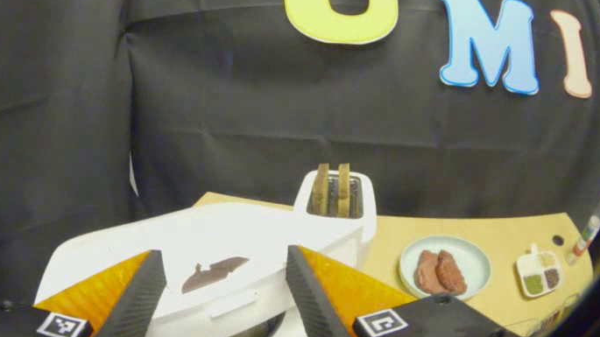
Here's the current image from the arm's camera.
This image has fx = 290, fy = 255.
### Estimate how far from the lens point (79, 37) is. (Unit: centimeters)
52.2 centimeters

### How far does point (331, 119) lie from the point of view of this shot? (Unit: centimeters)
71.9 centimeters

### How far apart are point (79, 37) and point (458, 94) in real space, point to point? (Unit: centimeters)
107.7 centimeters

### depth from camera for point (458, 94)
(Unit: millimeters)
635 millimeters

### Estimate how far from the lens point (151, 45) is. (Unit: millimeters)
685 millimeters

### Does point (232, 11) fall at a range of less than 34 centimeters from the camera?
No

